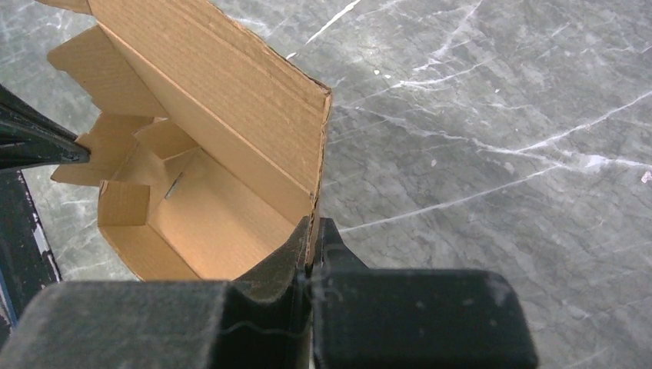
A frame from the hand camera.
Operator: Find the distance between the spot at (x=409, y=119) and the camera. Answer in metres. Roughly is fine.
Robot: 0.27 metres
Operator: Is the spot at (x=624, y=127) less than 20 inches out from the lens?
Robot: Yes
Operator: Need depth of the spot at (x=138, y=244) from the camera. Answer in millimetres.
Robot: 287 millimetres
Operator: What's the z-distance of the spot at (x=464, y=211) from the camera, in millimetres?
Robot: 250 millimetres
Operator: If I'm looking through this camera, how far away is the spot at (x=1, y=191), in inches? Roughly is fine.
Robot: 15 inches
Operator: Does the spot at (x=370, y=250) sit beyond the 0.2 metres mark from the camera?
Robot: Yes
